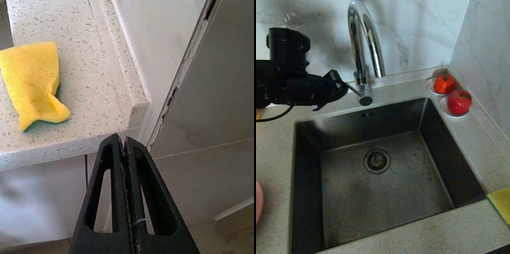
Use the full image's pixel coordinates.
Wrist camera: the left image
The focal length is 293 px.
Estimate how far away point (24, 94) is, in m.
0.264
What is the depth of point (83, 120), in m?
0.270
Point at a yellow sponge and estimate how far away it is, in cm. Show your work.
Location: (34, 79)
Edges: (7, 91), (60, 80)
Apparent size = sqrt((60 - 7)^2 + (91 - 80)^2) = 54 px
Real size ≈ 5.0 cm
Depth = focal length * real size / apparent size = 293 * 5.0 / 54 = 27.1 cm
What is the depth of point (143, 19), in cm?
24.4
